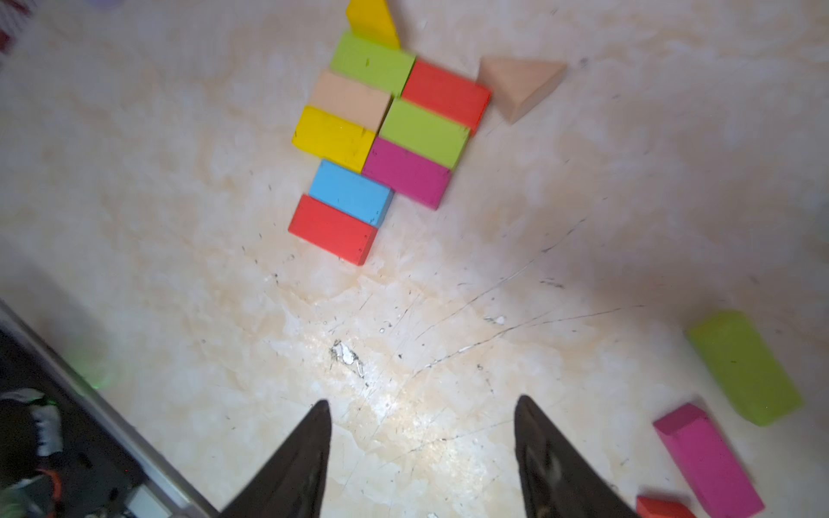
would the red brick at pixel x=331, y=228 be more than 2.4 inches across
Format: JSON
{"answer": false}
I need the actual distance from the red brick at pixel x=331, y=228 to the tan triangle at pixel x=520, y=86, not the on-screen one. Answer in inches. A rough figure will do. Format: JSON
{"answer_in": 6}
